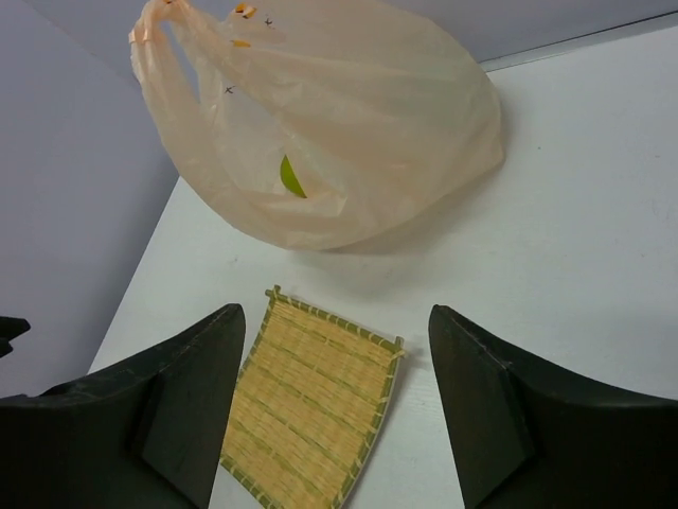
**Report the depth value at pixel (x=616, y=365). (Unit: mm)**
321

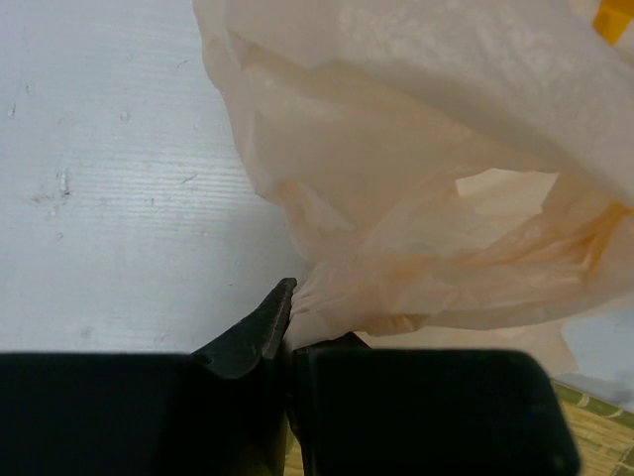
**Report the depth value at pixel (x=96, y=190). (Unit: mm)**
188

